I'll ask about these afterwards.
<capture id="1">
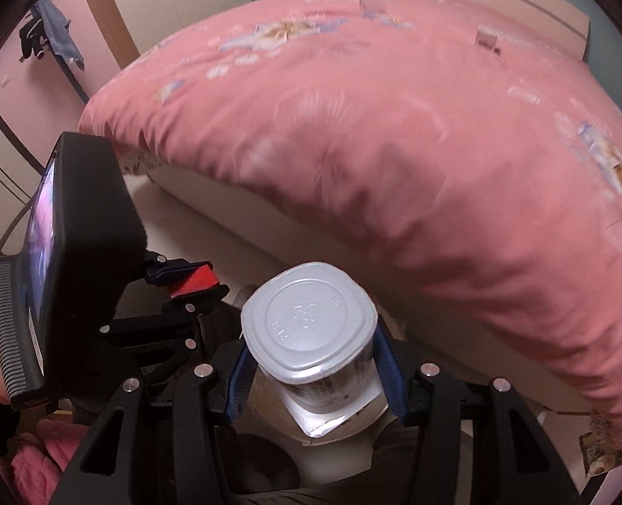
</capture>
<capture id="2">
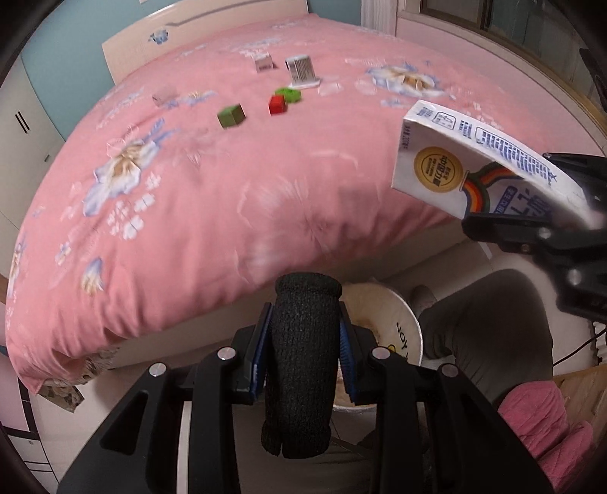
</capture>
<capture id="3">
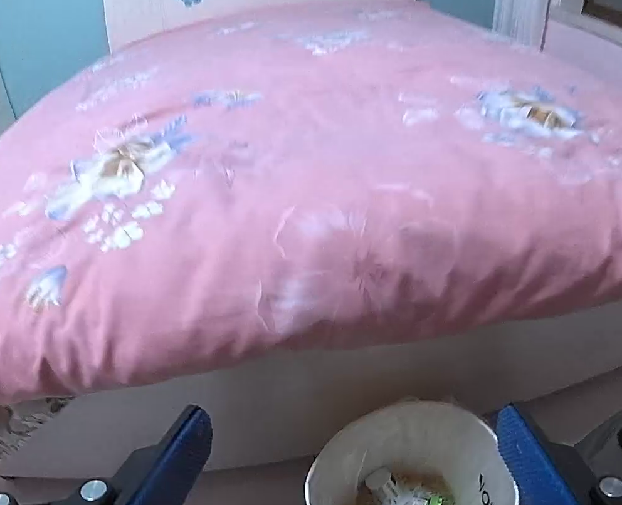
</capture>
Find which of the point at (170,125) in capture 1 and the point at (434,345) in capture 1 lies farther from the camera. point at (434,345) in capture 1
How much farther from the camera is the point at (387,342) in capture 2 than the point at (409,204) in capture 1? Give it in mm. 399
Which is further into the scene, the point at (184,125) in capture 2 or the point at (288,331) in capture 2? point at (184,125) in capture 2
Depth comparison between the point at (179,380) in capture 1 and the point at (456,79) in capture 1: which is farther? point at (456,79) in capture 1
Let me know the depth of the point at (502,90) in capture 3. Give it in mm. 556
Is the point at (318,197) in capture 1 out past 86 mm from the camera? yes
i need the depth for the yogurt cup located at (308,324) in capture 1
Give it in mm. 88
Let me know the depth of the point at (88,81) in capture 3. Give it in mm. 1197
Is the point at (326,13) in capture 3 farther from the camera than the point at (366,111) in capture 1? yes
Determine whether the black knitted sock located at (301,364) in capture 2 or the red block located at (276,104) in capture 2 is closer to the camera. black knitted sock
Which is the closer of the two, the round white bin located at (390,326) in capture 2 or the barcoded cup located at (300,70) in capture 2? barcoded cup
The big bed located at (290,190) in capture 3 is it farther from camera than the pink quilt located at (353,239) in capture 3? yes
